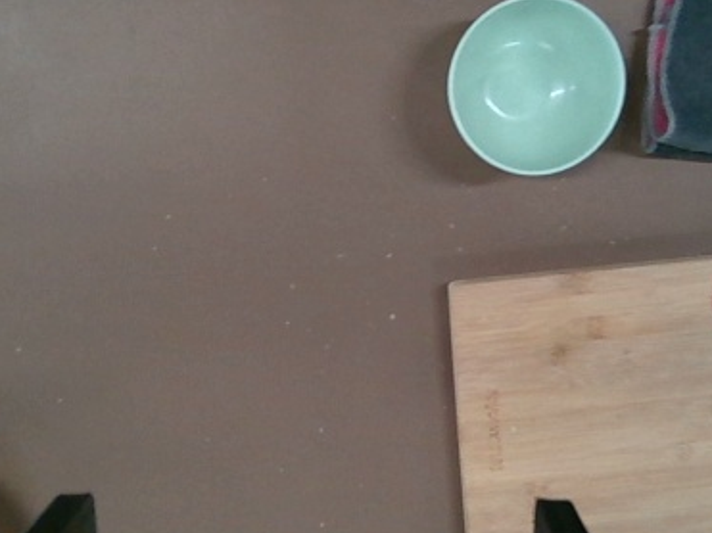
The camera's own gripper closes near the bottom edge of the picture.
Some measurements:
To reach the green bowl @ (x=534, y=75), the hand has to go right.
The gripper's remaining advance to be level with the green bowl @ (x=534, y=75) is 15.2 in.
